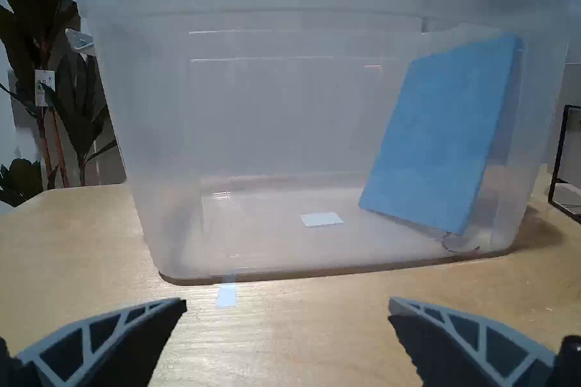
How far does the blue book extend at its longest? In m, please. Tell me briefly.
Measured along its longest side, the blue book is about 0.136 metres.
